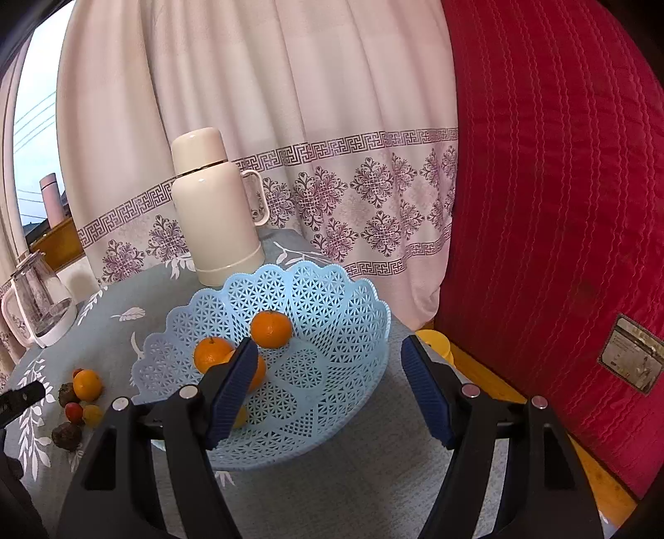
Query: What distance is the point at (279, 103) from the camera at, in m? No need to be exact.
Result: 0.50
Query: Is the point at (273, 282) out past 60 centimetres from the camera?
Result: no
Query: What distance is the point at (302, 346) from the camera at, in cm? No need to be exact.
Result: 23
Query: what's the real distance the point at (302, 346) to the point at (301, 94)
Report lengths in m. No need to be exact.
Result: 0.63
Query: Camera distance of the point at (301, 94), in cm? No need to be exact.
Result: 55
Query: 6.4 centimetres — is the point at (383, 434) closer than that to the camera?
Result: no
